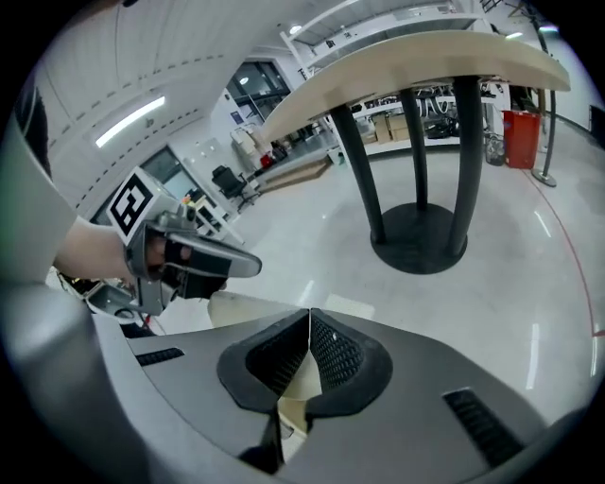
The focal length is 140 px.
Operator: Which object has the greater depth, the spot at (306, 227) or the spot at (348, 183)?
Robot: The spot at (348, 183)
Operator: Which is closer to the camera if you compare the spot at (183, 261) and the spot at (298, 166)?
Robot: The spot at (183, 261)
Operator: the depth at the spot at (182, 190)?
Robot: 2.85 meters
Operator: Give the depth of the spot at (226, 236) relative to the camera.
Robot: 2.35 meters
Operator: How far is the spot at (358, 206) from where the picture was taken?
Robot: 1.14 meters
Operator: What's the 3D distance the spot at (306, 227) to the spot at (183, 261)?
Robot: 1.20 meters
